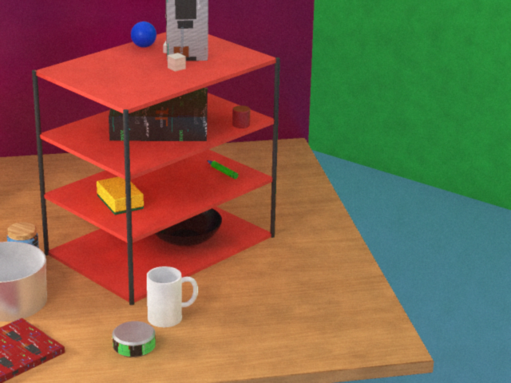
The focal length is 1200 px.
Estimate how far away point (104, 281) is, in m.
2.59
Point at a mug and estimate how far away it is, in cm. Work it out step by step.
Position in the image: (167, 296)
Edge pixels: (172, 267), (172, 325)
Size in pixels = 325 - 267 = 58 px
Actual size ≈ 11.9 cm
Distance = focal length · actual size / size in pixels = 1200 · 11.9 / 58 = 246.2 cm
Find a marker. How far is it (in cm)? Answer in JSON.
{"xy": [223, 169], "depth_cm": 274.3}
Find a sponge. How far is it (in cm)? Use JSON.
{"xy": [116, 195], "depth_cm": 256.3}
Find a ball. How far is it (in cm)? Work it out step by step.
Position in the image: (143, 34)
Edge pixels: (143, 21), (143, 47)
Size in pixels = 47 - 21 = 26 px
Actual size ≈ 5.6 cm
Distance = focal length · actual size / size in pixels = 1200 · 5.6 / 26 = 258.5 cm
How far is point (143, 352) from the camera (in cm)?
234.7
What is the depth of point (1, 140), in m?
3.15
